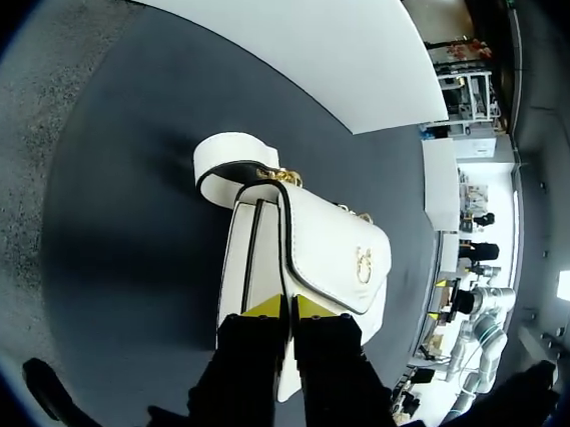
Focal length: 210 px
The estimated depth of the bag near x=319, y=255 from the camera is 4.8 inches.
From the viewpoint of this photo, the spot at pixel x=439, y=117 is 7.4 inches away.
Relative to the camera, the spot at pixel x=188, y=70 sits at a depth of 5.2 inches.
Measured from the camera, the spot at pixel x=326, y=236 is 5.2 inches away.
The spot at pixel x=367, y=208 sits 12.6 inches from the camera.
